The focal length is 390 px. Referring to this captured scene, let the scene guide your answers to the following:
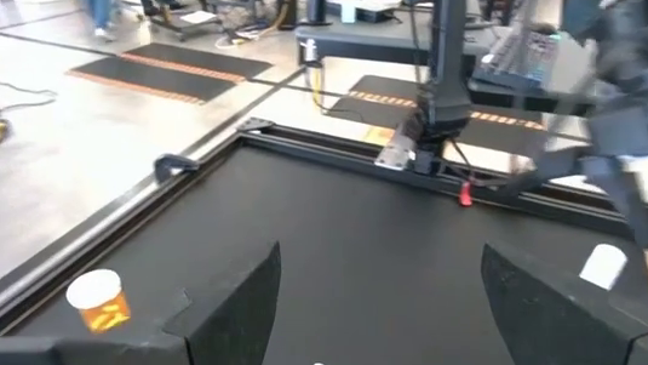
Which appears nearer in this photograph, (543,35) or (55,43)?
(543,35)

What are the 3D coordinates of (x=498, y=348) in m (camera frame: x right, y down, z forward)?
(0.191, 0.182, 0.414)

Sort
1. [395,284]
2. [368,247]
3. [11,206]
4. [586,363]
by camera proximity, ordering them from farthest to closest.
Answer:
[11,206], [368,247], [395,284], [586,363]

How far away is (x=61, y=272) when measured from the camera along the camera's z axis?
495 mm

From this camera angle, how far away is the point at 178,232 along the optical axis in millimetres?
577

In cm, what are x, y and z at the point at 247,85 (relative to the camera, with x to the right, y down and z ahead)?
(-59.4, -75.9, 312.6)

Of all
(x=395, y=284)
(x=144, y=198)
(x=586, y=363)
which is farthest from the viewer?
(x=144, y=198)

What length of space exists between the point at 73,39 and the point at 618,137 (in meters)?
4.822

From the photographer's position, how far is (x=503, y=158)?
716mm

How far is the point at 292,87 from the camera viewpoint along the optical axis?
10.128 feet

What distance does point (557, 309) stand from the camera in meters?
0.071

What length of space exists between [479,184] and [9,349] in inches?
25.61

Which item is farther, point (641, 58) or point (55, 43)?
point (55, 43)

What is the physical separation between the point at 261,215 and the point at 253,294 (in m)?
0.528

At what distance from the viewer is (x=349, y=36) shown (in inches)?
36.48

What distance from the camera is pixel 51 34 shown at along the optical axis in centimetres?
412.2

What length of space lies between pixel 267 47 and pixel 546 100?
3412 mm

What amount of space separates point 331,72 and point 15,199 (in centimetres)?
230.7

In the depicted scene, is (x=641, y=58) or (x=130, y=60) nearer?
(x=641, y=58)

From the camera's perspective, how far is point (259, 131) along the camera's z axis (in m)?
0.792

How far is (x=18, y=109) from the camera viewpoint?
9.054 ft

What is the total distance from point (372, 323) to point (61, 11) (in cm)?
586.9

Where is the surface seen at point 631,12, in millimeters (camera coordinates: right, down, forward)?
(244, -135, 296)
